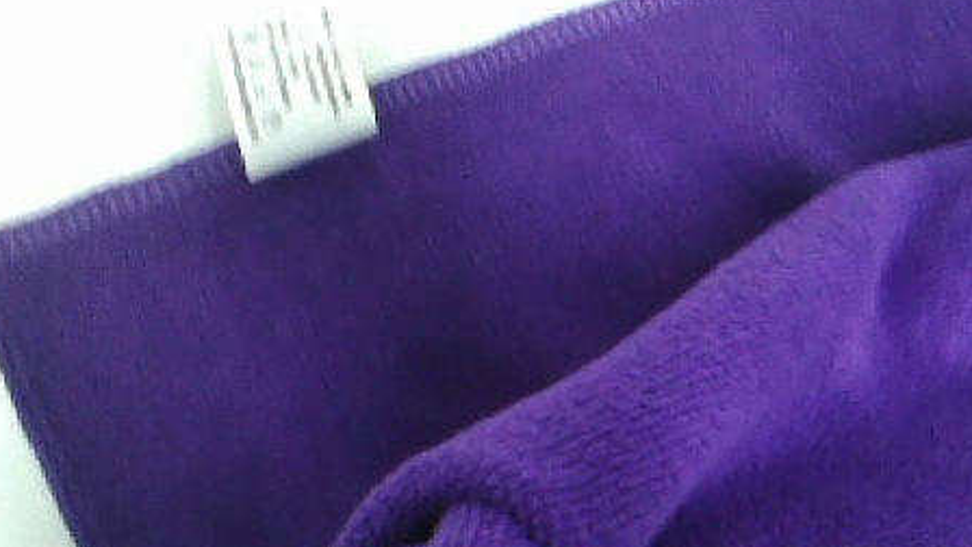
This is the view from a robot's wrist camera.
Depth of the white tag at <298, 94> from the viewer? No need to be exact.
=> 0.20 m.
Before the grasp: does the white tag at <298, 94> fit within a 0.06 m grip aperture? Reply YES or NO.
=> YES.
